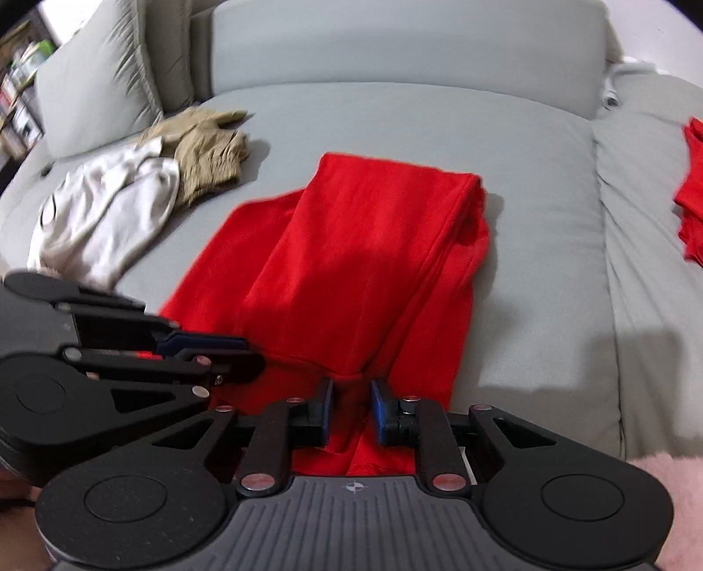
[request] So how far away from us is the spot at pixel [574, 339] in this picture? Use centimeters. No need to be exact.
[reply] roughly 20 cm
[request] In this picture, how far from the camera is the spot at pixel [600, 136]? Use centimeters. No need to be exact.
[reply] roughly 32 cm
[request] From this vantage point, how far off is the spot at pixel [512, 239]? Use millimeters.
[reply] roughly 258 mm
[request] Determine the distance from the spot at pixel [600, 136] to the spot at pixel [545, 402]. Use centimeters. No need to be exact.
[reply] roughly 41 cm
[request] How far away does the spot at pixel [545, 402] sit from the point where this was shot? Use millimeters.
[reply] roughly 180 mm
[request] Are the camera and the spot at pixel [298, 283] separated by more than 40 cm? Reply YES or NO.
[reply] NO
